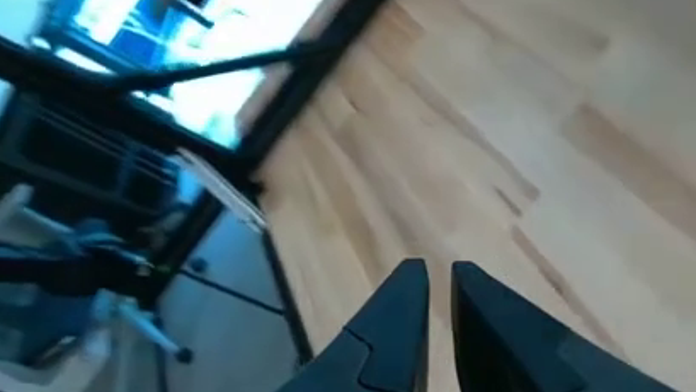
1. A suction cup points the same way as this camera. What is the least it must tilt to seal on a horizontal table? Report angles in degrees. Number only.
54
